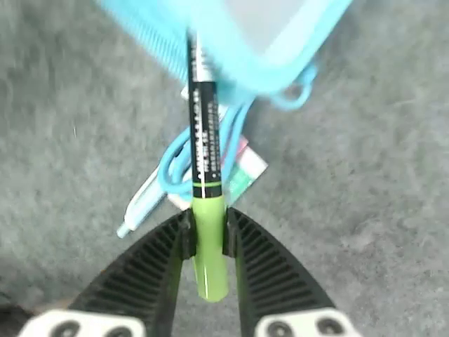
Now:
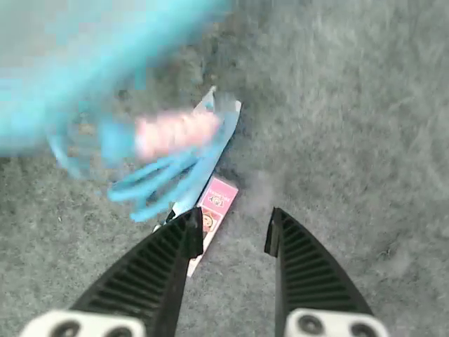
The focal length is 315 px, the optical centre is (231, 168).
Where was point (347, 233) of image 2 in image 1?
[327, 205]
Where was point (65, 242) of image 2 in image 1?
[75, 155]
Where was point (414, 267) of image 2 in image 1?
[373, 246]
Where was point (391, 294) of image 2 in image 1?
[348, 264]
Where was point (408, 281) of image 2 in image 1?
[365, 257]
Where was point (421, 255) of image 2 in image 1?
[381, 237]
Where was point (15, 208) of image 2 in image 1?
[33, 112]
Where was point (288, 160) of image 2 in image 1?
[294, 130]
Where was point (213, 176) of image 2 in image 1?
moved
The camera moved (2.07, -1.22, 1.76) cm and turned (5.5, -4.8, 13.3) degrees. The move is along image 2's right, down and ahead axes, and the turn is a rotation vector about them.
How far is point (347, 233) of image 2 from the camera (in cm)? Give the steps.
In image 1: (327, 205)
Lens distortion: small
Without the rotation = (327, 205) rotated by (-5.5, 4.8, -13.3) degrees = (368, 210)
Shift in y = 210 − 233 = -23 px
Pixels from centre = 210 − 168 = 42 px
Depth = (focal length × move down − pixels from centre × move ahead) / shift = (315 × (-1.22) − 42 × 1.76) / (-23) = (-384.3 − 73.92) / (-23) = -458.22 / (-23) = 19.9 cm
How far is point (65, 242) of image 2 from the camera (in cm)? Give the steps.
In image 1: (75, 155)
Lens distortion: small
Without the rotation = (75, 155) rotated by (-5.5, 4.8, -13.3) degrees = (110, 217)
Shift in x = 110 − 65 = 45 px
Pixels from centre = 110 − 231 = -121 px
Depth = (focal length × move right − pixels from centre × move ahead) / shift = (315 × 2.07 − (-121) × 1.76) / 45 = (652.05 − (-212.96)) / 45 = 865.01 / 45 = 19.2 cm
